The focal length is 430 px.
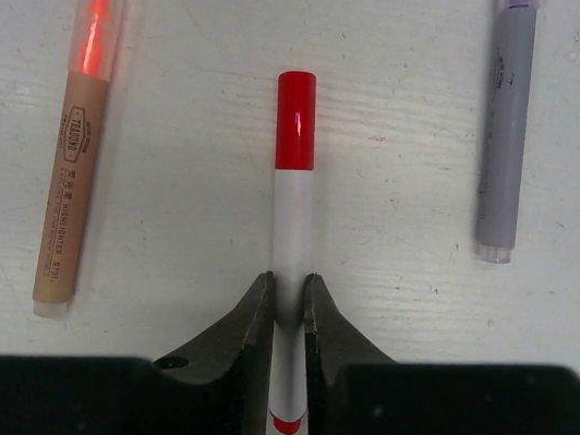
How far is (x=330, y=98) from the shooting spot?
0.471 feet

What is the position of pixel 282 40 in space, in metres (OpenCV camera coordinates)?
(-0.002, -0.058, 0.142)

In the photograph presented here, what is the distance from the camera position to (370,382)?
0.033 metres

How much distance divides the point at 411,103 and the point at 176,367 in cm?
11.3

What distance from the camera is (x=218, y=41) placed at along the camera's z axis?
14.3cm

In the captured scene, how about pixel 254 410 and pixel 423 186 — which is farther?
pixel 423 186

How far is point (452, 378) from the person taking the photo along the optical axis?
1.28 inches

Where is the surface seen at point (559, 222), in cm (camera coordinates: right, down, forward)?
(9.6, 0.2, 14.6)

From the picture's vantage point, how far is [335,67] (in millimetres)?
143

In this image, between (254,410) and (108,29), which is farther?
(108,29)

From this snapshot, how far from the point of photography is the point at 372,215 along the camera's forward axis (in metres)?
0.147

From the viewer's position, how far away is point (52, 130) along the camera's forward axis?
147 millimetres

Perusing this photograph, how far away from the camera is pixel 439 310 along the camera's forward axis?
150 mm

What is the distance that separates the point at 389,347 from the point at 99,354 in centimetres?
10.8

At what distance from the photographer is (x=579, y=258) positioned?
0.147 m

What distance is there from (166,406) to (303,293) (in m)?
0.102

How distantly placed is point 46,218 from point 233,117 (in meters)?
0.070

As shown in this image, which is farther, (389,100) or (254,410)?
(389,100)

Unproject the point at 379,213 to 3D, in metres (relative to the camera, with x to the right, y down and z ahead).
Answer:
(0.031, -0.001, 0.147)

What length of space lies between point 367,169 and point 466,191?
3.5 cm

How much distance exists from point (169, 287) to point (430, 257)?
9.3 centimetres
